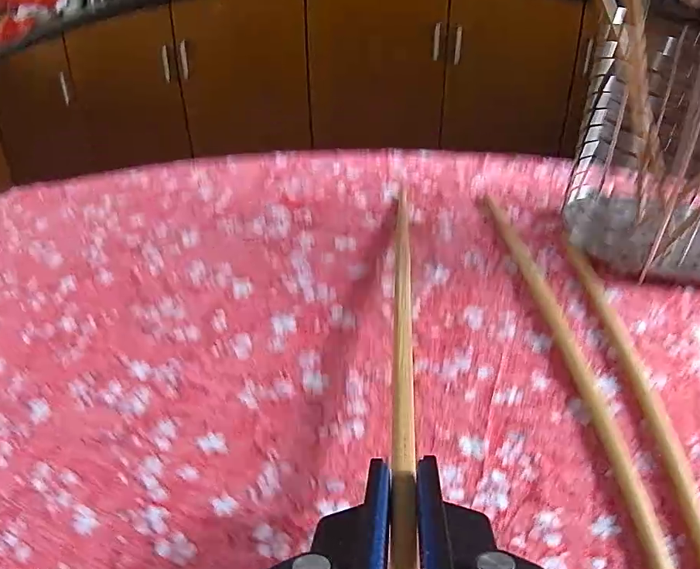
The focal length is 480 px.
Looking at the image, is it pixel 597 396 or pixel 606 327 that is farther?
pixel 606 327

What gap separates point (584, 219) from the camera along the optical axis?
0.25 metres

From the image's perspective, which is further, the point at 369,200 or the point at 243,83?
the point at 243,83

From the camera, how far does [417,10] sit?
3.681ft

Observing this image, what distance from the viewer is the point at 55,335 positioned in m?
0.21

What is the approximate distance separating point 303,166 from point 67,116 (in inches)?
55.39

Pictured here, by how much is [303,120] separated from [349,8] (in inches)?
14.12

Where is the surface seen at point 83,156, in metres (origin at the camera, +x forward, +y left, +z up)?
(1.403, 0.908, 0.458)

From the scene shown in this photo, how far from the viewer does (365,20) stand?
1147mm

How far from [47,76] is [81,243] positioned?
139.1 centimetres

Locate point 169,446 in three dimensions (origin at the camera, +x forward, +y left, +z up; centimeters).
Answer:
(16.3, 6.9, -5.8)

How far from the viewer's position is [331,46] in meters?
1.20

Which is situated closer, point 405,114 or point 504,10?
point 504,10

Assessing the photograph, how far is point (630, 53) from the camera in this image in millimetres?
177

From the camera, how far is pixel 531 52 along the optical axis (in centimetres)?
116.5

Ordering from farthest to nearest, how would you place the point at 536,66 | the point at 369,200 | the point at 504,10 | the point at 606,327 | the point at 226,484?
the point at 536,66
the point at 504,10
the point at 369,200
the point at 606,327
the point at 226,484

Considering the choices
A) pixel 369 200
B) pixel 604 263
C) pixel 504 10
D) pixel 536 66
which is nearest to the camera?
pixel 604 263

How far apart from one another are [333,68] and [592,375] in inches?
49.20

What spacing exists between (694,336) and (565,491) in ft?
0.40

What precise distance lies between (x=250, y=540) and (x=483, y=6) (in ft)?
4.36

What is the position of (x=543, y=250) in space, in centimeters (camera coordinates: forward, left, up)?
(24.9, -10.6, 2.1)

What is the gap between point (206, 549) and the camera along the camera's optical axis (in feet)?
0.43

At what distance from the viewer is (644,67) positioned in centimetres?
17.8
